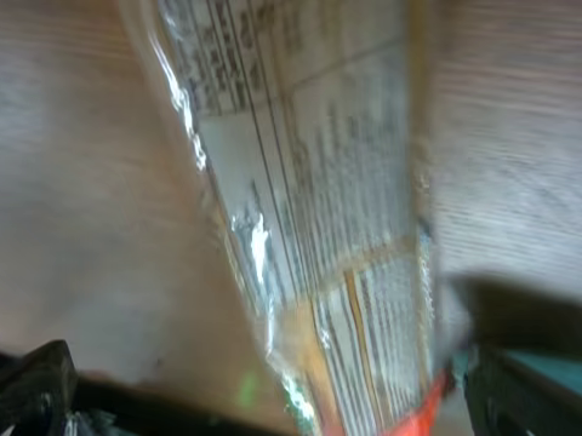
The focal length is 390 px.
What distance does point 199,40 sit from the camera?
0.12 m

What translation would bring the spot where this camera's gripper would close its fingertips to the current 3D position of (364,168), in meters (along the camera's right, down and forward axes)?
(0.030, -0.052, 0.043)

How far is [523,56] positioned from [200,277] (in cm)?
16.3

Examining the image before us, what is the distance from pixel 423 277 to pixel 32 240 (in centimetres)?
21.4

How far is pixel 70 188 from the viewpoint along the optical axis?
18.5 centimetres

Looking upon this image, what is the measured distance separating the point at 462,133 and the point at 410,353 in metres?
0.11

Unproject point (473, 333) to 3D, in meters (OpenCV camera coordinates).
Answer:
(0.081, 0.052, 0.180)

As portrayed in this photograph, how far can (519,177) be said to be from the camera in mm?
130

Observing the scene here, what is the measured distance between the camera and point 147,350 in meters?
0.27

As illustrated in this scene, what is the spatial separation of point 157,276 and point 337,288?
0.10 meters

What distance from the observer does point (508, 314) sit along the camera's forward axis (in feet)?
0.55

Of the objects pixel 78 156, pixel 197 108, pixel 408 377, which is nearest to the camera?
pixel 197 108

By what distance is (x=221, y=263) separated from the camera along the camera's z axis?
0.19 m

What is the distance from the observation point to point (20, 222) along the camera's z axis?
0.21m

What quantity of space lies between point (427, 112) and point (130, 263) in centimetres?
16.7

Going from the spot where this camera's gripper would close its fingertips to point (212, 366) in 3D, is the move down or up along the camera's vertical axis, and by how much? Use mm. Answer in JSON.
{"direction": "down", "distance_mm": 64}

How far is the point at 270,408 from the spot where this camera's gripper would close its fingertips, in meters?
0.20

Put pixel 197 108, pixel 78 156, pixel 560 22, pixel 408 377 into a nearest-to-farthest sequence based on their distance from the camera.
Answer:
pixel 560 22 < pixel 197 108 < pixel 78 156 < pixel 408 377

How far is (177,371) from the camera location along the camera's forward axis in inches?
10.81

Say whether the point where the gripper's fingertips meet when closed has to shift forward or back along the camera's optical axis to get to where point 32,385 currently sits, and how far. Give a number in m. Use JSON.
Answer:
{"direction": "back", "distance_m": 0.019}

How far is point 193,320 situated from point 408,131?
16.4 cm

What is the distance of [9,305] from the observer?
28.2cm

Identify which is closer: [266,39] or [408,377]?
[266,39]

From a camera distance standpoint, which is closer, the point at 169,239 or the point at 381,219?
the point at 381,219

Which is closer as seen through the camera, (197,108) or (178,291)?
(197,108)

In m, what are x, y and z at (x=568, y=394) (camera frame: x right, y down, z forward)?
(0.048, 0.031, 0.070)

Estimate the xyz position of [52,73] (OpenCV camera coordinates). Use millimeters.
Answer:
(-93, -56, 147)
